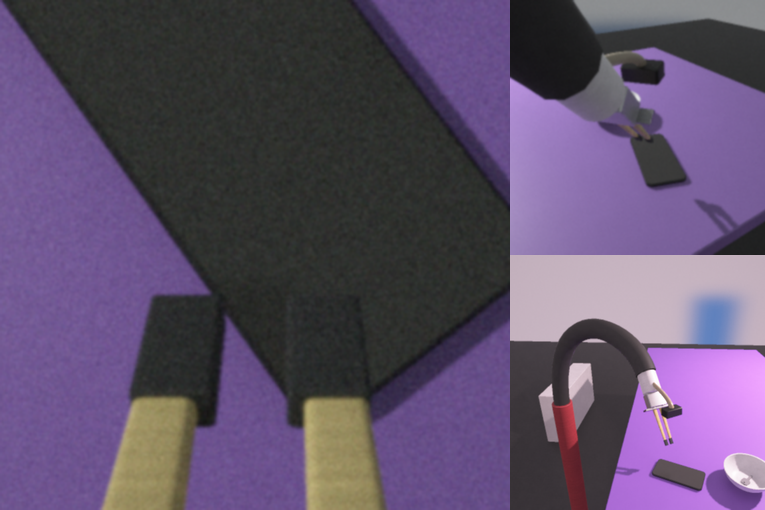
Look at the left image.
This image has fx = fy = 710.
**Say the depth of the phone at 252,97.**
6.7 inches.

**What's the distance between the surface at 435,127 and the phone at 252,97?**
1.8 inches.

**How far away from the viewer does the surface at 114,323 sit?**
6.9 inches.

